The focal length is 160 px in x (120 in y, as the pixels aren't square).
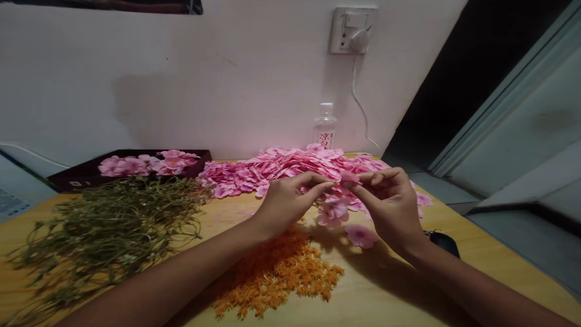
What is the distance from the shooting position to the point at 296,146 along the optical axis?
515mm

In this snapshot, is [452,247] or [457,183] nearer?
[452,247]

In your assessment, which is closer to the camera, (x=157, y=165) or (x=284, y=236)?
(x=284, y=236)

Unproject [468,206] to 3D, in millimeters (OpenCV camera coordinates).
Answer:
(1348, 433, 1147)

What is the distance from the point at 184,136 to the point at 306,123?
1.221ft

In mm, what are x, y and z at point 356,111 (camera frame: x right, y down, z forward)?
(196, -205, 459)

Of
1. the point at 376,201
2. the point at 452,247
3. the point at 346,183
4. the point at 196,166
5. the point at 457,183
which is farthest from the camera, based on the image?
the point at 457,183

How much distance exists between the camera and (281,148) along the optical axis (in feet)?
1.691

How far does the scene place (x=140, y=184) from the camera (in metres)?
0.323

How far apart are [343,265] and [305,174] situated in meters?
0.187

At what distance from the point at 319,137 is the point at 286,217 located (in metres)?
0.323

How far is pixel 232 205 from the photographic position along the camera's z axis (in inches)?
13.31

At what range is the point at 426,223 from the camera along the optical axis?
27.8 cm

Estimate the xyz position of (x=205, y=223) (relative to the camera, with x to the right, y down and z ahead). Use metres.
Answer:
(-0.160, 0.149, 0.293)

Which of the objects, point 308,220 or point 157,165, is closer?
point 308,220

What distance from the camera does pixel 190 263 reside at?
15.7 centimetres

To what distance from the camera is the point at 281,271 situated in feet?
0.678

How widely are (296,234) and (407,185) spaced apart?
20.1cm

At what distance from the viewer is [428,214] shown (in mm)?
295

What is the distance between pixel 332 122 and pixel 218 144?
14.08 inches

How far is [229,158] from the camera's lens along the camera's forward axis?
1.722 ft

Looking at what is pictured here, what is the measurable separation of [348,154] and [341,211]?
38.4cm

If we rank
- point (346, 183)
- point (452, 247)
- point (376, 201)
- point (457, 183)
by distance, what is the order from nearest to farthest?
1. point (376, 201)
2. point (346, 183)
3. point (452, 247)
4. point (457, 183)
